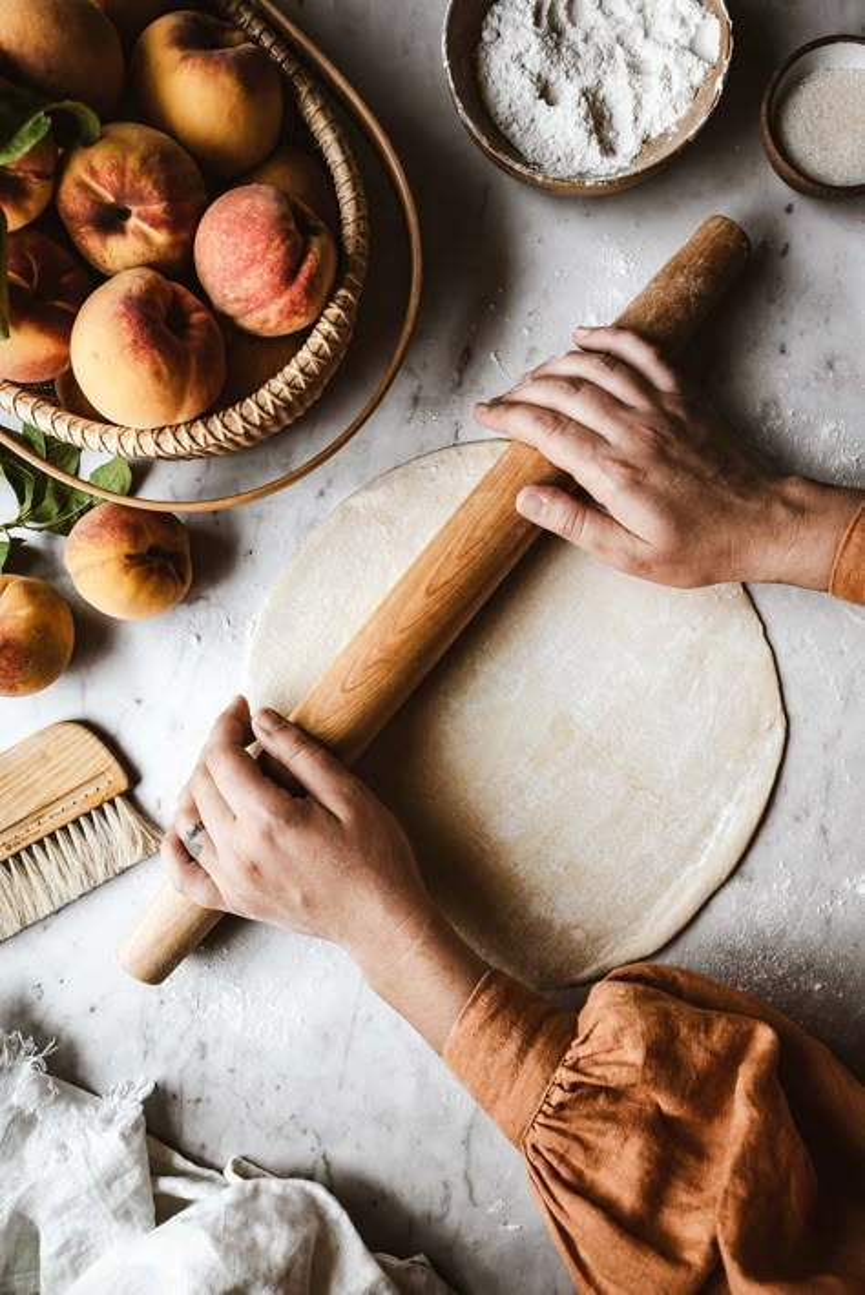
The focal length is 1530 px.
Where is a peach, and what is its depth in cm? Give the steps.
Pixel: (208, 90)
Opposite edges: (150, 24), (265, 155)
Span in pixels = √((265 − 150)² + (155 − 24)²) = 174 px
Physical span ≈ 8.0 cm
Distance from the camera = focal length × physical span / span in pixels = 1530 × 8.0 / 174 = 70.3 cm
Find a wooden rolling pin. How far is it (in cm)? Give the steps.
Pixel: (448, 582)
Opposite edges: (135, 976), (738, 227)
Span in pixels = √((738 − 135)² + (976 − 227)²) = 962 px
Physical span ≈ 46.4 cm
Distance from the camera = focal length × physical span / span in pixels = 1530 × 46.4 / 962 = 73.8 cm
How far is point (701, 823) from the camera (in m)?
0.773
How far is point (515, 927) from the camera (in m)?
0.779
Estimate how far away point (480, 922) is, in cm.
78.0
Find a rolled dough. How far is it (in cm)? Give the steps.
Pixel: (546, 730)
Opposite edges: (320, 526), (718, 883)
Span in pixels = √((718 − 320)² + (883 − 526)²) = 535 px
Physical span ≈ 27.2 cm
Distance from the camera = focal length × physical span / span in pixels = 1530 × 27.2 / 535 = 77.8 cm
